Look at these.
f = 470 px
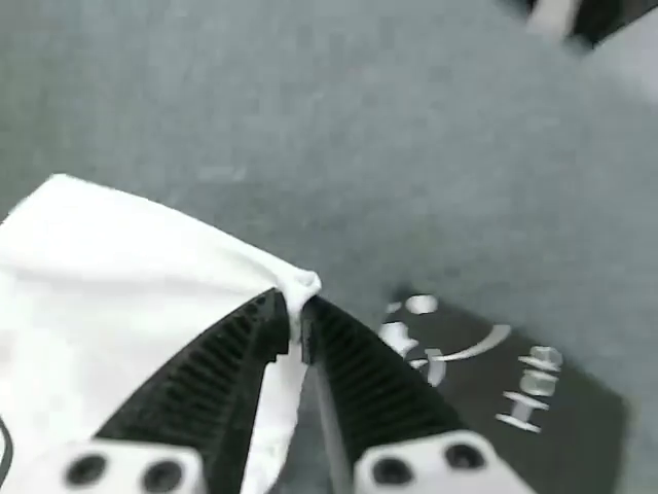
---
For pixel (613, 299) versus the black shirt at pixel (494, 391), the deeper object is pixel (613, 299).
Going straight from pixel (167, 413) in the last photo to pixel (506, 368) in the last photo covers 8.8 in.
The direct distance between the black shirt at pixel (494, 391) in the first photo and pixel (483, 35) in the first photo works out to 8.6 in.
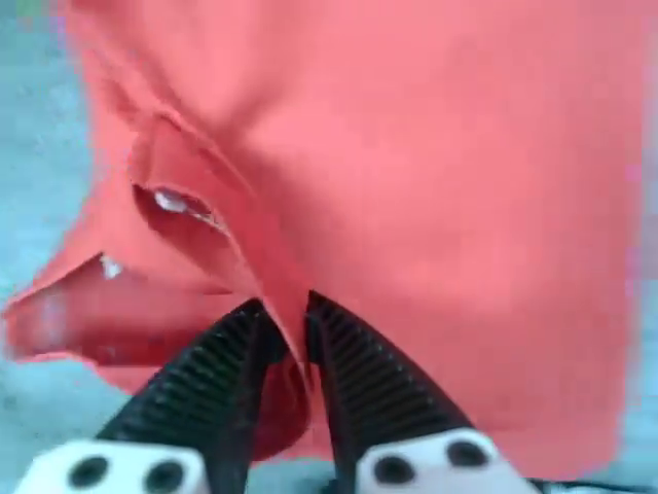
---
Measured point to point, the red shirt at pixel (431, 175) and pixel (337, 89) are 1.4 in apart.
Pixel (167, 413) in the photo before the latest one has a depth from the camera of 3.4 in.
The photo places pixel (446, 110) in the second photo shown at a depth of 5.0 in.
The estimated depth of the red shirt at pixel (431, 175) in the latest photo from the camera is 5.3 in.
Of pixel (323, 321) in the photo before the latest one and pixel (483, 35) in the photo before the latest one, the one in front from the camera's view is pixel (323, 321) in the photo before the latest one.
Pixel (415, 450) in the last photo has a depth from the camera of 3.0 in.
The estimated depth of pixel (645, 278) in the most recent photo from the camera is 5.6 in.
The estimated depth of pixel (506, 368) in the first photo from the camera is 10.3 in.
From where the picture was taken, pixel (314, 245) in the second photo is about 5.8 in away.
